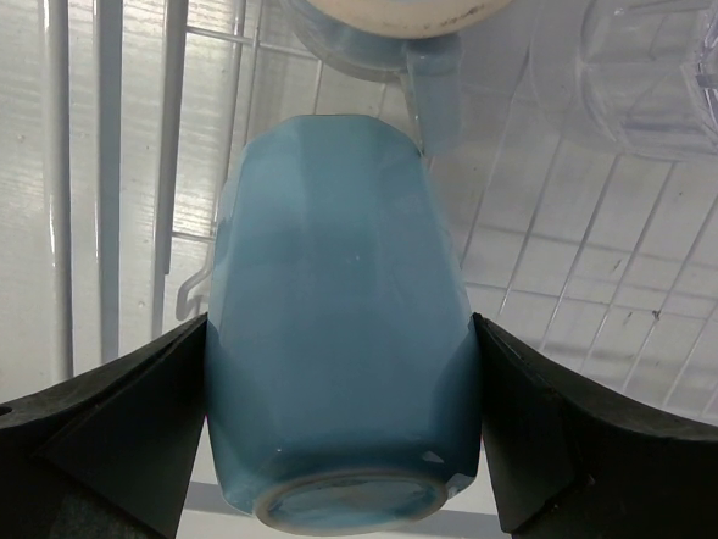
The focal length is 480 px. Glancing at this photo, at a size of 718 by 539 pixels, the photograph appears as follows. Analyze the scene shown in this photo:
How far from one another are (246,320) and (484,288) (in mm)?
193

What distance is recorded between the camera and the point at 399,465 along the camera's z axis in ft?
0.32

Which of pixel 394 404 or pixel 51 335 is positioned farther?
pixel 51 335

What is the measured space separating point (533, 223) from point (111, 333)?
0.820ft

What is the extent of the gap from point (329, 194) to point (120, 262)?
0.18 metres

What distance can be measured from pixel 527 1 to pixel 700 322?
216 mm

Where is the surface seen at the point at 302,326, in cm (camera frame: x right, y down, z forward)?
(-1.3, 1.3, 10.8)

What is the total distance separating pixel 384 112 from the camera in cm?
23.5

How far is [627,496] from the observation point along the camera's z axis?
0.06 m

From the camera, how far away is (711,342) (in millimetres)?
296

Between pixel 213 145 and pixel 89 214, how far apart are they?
0.08 metres

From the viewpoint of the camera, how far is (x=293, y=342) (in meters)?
0.11

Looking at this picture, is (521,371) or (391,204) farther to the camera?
(391,204)

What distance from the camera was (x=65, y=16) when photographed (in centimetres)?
21.3

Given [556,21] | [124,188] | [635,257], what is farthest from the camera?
[635,257]

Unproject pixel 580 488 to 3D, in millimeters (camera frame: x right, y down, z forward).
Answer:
(34, 33, 72)

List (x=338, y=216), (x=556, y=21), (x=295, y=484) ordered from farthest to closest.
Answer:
(x=556, y=21), (x=338, y=216), (x=295, y=484)

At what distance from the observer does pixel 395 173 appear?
0.14 meters

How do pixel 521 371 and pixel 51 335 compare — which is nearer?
pixel 521 371

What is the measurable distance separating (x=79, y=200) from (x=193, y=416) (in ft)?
0.57

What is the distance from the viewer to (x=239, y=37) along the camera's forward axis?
0.22 metres

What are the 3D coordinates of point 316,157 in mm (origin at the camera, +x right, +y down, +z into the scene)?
(-13, -33, 140)

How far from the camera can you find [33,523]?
0.07 metres
